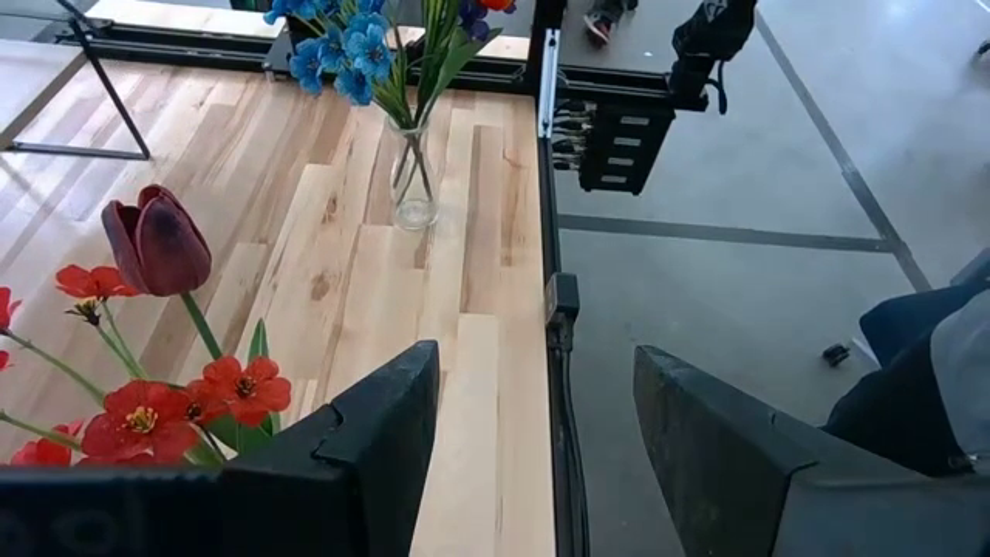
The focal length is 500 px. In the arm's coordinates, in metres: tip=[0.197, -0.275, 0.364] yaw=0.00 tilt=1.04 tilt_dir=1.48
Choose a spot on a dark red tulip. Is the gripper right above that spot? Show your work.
Dark red tulip: at (160, 246)
Going straight down, the gripper lands: below the picture
Offset right in the picture ≈ -0.142 m
Offset up in the picture ≈ 0.089 m
Picture right, in the arm's axes = (cos(yaw), sin(yaw)) = (cos(0.00), sin(0.00)) = (1.000, 0.000)
Picture up, in the arm's axes = (-sin(yaw), cos(yaw)) = (0.000, 1.000)
Move = offset right × picture right + offset up × picture up = -0.142 × (1.000, 0.000) + 0.089 × (0.000, 1.000) = (-0.142, 0.089) m
Target = tip + move = (0.197, -0.275) + (-0.142, 0.089) = (0.055, -0.186) m
Length of the move = √((-0.142)² + 0.089²) = 0.168 m
Lined up (within 0.02 m)? 0.168 ≥ 0.02, so no
